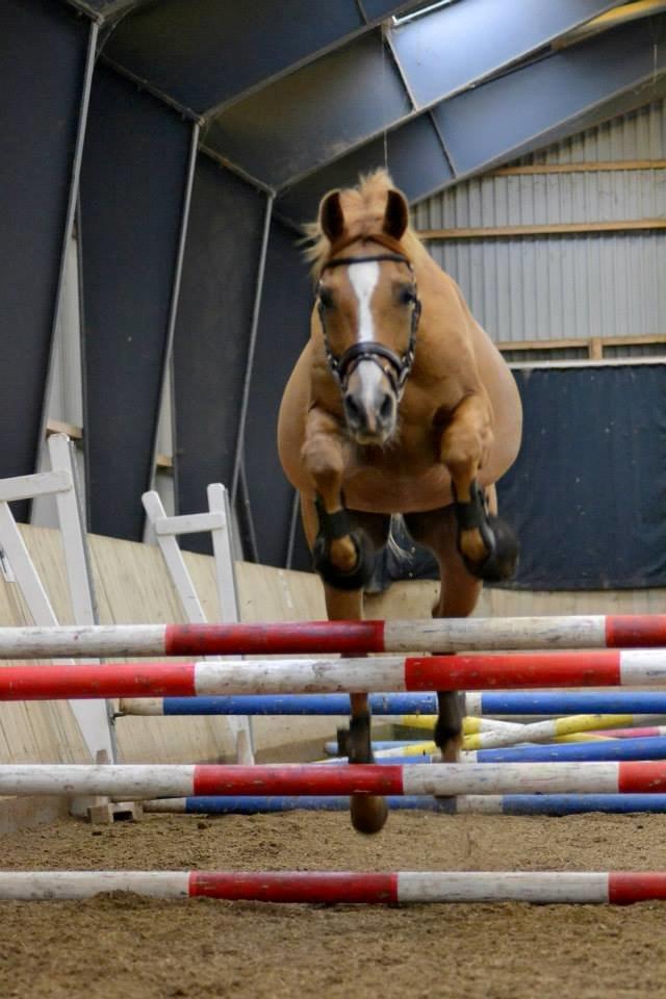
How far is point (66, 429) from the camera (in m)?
19.80
